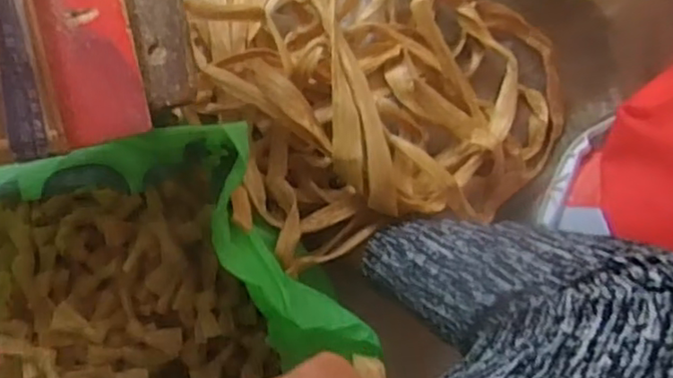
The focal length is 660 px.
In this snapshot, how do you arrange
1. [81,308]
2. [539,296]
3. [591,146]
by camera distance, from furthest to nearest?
[591,146]
[81,308]
[539,296]

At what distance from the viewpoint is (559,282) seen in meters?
0.485

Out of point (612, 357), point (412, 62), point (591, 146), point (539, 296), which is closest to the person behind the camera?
point (612, 357)

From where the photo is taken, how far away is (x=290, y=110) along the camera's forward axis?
1.808 ft

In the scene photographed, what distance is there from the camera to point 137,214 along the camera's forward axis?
574 millimetres

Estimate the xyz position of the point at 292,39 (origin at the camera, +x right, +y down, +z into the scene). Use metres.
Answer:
(-0.043, -0.143, 0.622)

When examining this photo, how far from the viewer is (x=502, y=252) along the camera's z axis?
21.14 inches

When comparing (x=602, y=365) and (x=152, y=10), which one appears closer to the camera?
(x=152, y=10)

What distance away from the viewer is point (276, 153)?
0.613 metres

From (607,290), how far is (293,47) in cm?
33.2

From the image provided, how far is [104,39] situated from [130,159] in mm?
225

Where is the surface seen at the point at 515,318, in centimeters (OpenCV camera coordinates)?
(11.9, 8.8, 48.9)

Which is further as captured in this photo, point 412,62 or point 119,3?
point 412,62

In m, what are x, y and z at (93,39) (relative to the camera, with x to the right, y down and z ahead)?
(-0.117, -0.072, 0.298)

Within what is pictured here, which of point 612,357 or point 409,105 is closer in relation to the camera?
point 612,357

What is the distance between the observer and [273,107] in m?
0.560

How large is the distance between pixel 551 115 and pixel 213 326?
1.390 feet

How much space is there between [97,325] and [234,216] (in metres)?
0.157

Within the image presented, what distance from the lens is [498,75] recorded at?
705 millimetres

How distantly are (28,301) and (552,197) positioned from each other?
0.534 m

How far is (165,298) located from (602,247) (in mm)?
349

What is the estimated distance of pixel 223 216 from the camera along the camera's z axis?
19.97 inches

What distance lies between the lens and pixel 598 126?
0.724m
